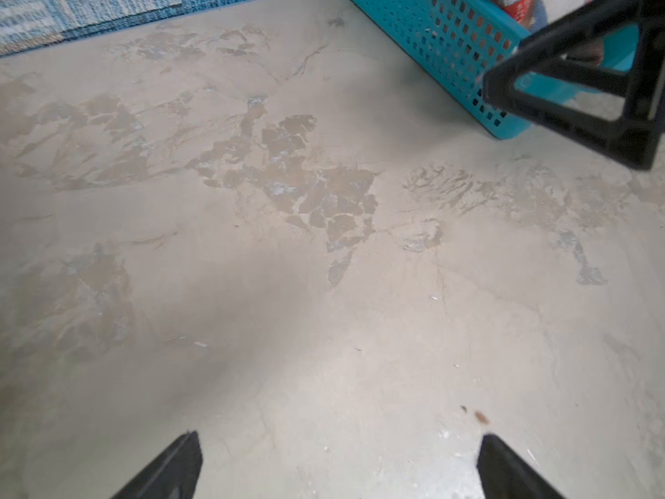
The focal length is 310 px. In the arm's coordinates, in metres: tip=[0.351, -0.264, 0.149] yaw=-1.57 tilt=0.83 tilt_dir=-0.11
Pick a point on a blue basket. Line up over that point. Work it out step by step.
Blue basket: at (448, 26)
Spot straight below the gripper: (314, 392)
Gap right in the image ≈ 0.126 m
Gap up in the image ≈ 0.310 m
Image right, in the arm's axes = (cos(yaw), sin(yaw)) = (cos(-1.57), sin(-1.57)) = (0.001, -1.000)
Image up, in the arm's axes = (-sin(yaw), cos(yaw)) = (1.000, 0.001)
Move = gap right × image right + gap up × image up = 0.126 × (0.001, -1.000) + 0.310 × (1.000, 0.001) = (0.310, -0.126) m
New position = tip + move = (0.351, -0.264) + (0.310, -0.126) = (0.661, -0.390) m
Length of the move = √(0.310² + (-0.126)²) = 0.335 m
Lined up already (within 0.02 m)? 0.335 ≥ 0.02, so no
